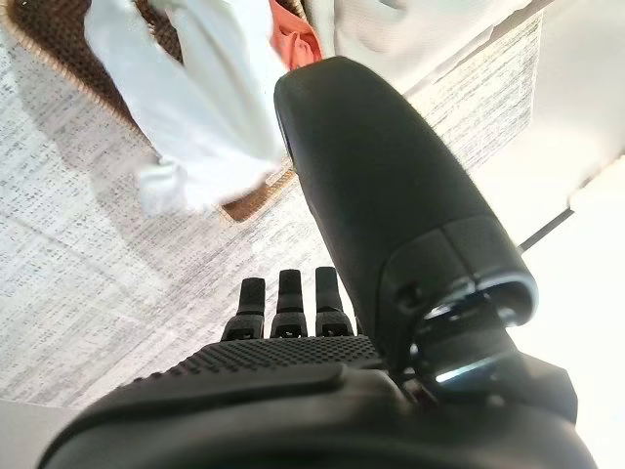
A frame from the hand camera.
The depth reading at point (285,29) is 446 mm.
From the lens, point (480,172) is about 1611 mm away.
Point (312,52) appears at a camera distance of 473 mm.
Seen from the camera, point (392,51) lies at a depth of 452 mm.
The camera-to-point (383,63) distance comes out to 472 mm.
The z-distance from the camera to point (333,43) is 461 mm.
